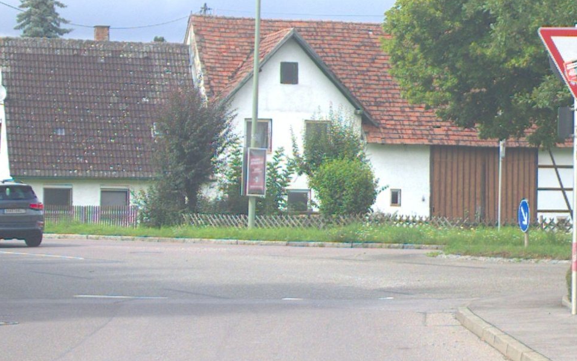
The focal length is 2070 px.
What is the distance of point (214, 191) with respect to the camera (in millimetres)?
62144

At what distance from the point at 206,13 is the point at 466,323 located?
191 feet

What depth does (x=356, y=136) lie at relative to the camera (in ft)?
216

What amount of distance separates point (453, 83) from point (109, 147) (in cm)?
3781

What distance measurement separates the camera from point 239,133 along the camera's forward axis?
205 ft

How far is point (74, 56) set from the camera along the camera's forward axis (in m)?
78.3

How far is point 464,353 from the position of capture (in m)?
18.8

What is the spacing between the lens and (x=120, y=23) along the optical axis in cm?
7996

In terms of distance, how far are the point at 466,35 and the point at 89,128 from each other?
3774cm

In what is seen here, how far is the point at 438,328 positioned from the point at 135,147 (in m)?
54.8

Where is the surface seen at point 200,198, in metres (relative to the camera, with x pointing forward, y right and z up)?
(61.89, -2.61, -0.54)

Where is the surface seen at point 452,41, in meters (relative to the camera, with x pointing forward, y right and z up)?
(39.36, 3.13, 2.63)

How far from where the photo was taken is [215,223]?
178 feet

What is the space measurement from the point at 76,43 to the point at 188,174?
1853cm

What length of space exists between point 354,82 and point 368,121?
1.53 m

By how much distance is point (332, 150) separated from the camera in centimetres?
6559

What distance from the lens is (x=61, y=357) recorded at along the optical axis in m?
18.6

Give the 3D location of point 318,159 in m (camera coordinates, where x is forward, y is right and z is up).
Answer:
(63.77, 0.91, 0.64)
